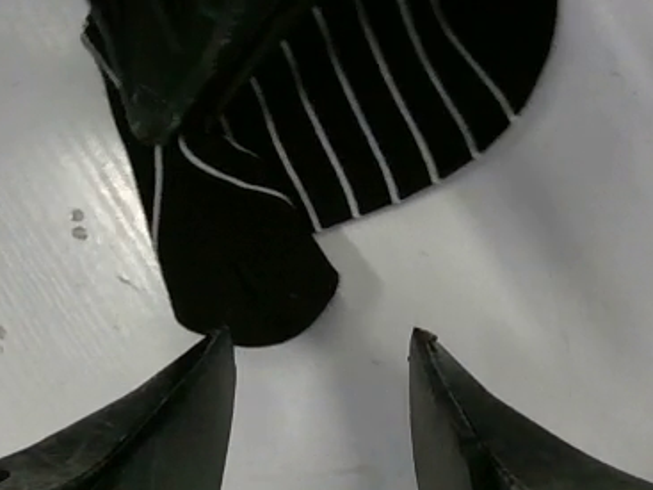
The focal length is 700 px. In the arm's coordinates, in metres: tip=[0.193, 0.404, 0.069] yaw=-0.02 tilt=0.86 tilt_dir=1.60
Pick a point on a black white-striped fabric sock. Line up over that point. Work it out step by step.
Black white-striped fabric sock: pixel (413, 61)
Going straight down, the gripper lands at: (338, 326)
Gap right in the picture ≈ 0.021 m
Gap up in the picture ≈ 0.076 m
Picture right, in the arm's axes = (cos(yaw), sin(yaw)) = (cos(-0.02), sin(-0.02)) = (1.000, -0.020)
Picture up, in the arm's axes = (-sin(yaw), cos(yaw)) = (0.020, 1.000)
Move = gap right × picture right + gap up × picture up = 0.021 × (1.000, -0.020) + 0.076 × (0.020, 1.000) = (0.023, 0.076) m
New position = tip + move = (0.193, 0.404) + (0.023, 0.076) = (0.216, 0.480) m
Length of the move = √(0.023² + 0.076²) = 0.079 m
Lined up before moving (within 0.02 m)? 0.079 ≥ 0.02, so no
